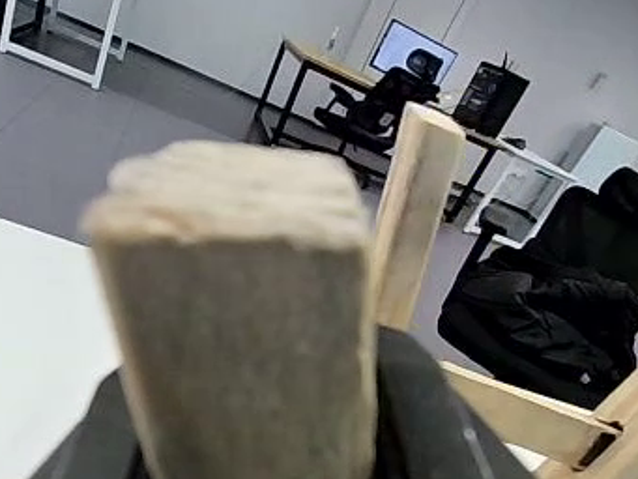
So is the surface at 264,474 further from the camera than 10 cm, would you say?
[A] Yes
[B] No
[B]
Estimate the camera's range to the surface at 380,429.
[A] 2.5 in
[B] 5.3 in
[A]
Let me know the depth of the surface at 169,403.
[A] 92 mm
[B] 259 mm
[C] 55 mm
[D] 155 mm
[C]
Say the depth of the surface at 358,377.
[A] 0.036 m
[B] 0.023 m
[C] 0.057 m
[C]
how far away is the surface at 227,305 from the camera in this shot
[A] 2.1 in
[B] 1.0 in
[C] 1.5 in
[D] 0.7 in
[A]
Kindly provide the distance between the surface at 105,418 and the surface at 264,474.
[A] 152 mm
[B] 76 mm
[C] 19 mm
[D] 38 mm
[C]
